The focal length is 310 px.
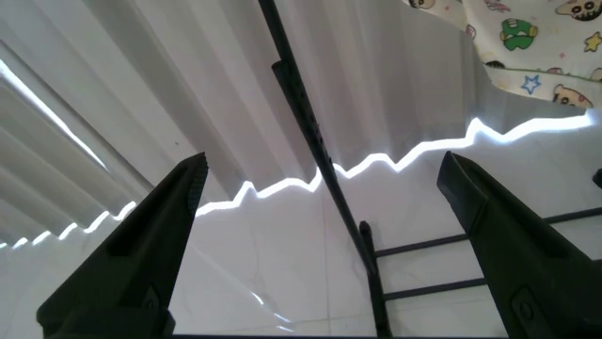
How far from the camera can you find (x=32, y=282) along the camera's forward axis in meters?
1.443

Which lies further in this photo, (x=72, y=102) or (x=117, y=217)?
(x=117, y=217)

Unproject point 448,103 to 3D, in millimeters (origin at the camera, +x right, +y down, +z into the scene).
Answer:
(528, -239, 1073)

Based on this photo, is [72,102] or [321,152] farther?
[72,102]

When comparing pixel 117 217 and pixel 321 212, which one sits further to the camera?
pixel 117 217

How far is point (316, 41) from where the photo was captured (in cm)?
96.5

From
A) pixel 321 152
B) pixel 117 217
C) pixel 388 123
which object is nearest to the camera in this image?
pixel 321 152

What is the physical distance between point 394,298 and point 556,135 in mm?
786

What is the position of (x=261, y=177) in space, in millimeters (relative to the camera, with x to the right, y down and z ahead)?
(-154, 26, 1302)

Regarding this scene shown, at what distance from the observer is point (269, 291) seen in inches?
39.87

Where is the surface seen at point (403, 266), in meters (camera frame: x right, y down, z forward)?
(0.320, 0.287, 0.931)

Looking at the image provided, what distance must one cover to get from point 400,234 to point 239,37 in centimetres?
80.8

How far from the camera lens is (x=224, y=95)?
1.074 meters

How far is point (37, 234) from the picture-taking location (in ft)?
5.337

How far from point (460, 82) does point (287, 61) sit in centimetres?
80.4

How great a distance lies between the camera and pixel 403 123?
1131mm

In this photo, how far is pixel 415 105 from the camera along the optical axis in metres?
1.093

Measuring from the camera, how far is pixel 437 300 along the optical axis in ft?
2.722

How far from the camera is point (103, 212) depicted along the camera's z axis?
1.523 meters

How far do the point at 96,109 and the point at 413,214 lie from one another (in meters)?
1.179

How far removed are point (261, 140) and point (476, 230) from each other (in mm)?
1058

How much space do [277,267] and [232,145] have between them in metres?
0.494

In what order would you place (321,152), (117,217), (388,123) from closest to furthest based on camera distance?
(321,152) < (388,123) < (117,217)
